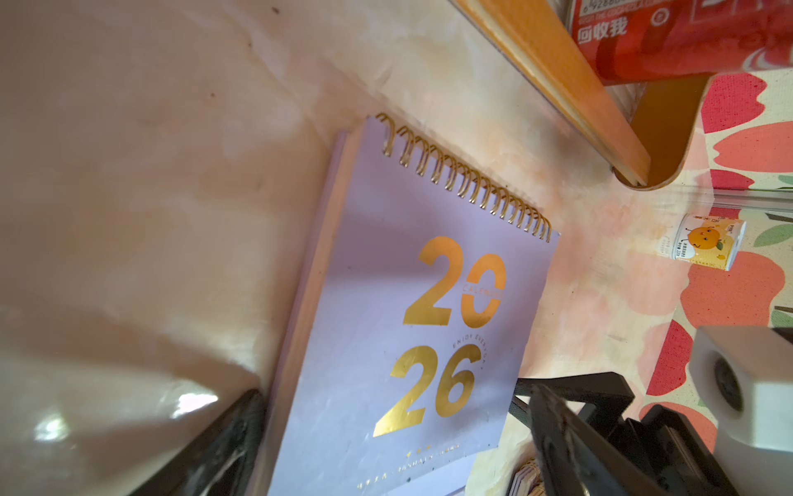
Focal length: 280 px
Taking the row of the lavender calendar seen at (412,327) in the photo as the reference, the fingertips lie below it.
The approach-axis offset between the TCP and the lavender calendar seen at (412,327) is 3cm.
